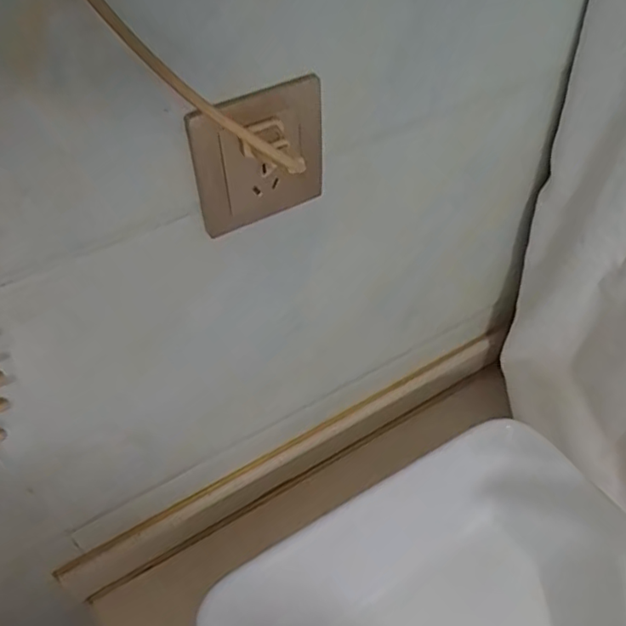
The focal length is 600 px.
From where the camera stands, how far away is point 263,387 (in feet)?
1.84

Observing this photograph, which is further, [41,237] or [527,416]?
[527,416]

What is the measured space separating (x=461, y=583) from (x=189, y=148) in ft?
1.53

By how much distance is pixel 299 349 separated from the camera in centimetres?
55.5

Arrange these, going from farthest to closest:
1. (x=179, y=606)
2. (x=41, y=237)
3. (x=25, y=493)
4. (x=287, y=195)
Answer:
(x=179, y=606)
(x=25, y=493)
(x=287, y=195)
(x=41, y=237)

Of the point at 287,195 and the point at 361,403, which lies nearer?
the point at 287,195

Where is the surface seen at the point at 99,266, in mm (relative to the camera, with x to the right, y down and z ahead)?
(-132, -29, 375)

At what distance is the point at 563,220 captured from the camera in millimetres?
555

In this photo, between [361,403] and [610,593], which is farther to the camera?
[361,403]

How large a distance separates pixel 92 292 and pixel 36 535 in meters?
0.27

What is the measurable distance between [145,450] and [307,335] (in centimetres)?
17.3

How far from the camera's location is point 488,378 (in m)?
0.77

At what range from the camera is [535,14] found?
0.42m

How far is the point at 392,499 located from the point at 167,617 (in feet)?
0.94

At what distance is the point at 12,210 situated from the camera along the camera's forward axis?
0.31 metres

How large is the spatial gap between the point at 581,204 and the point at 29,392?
46.5cm

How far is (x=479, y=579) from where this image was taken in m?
0.57

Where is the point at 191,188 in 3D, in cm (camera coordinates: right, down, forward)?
(-7.4, -7.6, 36.8)

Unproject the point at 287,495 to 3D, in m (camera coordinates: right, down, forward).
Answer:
(-0.030, 0.212, 0.700)

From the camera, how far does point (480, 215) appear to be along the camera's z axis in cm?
56.2

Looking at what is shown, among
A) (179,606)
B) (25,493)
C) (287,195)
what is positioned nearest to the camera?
(287,195)

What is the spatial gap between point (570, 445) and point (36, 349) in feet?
1.86

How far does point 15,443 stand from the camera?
1.411 ft
